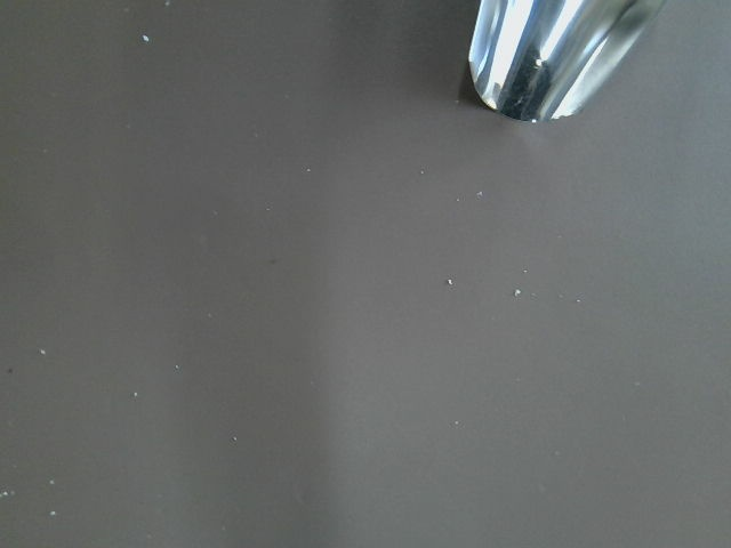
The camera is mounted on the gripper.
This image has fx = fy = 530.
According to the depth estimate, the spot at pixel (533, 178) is 12 inches from the camera.
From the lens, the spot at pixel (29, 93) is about 12 inches away.
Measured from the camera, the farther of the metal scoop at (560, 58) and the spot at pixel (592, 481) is the spot at pixel (592, 481).
